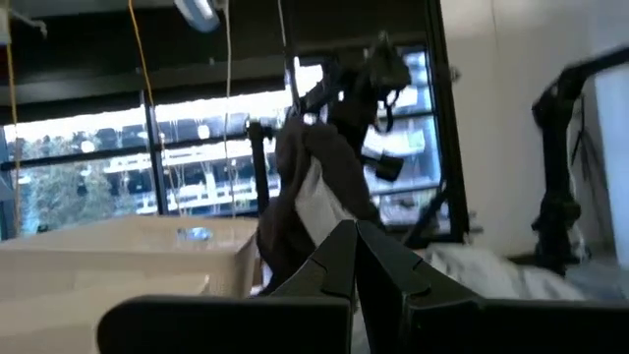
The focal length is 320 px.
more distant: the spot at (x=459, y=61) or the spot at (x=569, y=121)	The spot at (x=459, y=61).
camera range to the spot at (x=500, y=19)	2.88 metres.
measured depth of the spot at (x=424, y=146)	3.14 metres.
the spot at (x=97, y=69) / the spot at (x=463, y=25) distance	3.40 metres.
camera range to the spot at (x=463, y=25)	2.88 metres.
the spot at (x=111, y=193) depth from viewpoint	3.09 metres.
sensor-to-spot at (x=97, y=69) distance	2.93 metres.
